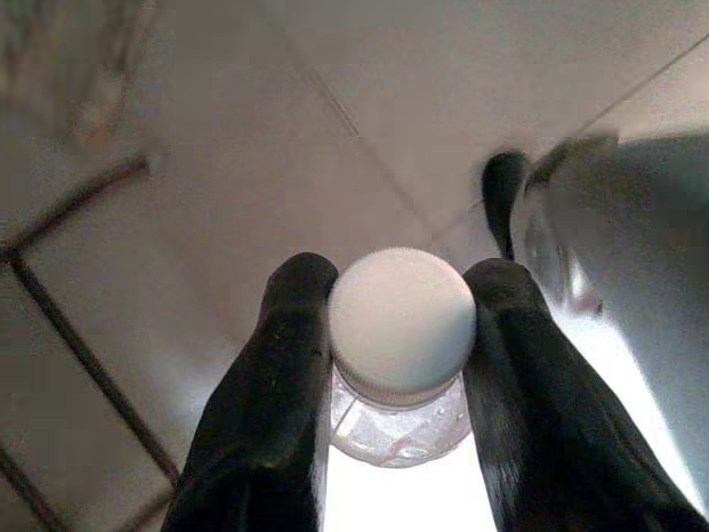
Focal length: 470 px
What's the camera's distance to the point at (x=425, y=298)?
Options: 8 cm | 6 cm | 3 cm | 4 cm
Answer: 8 cm
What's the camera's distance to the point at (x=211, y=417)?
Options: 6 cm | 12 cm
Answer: 6 cm
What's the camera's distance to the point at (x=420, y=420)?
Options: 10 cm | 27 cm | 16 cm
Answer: 10 cm
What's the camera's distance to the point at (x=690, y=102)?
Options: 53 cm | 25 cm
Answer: 53 cm
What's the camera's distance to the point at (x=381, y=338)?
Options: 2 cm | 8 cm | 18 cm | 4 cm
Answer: 8 cm
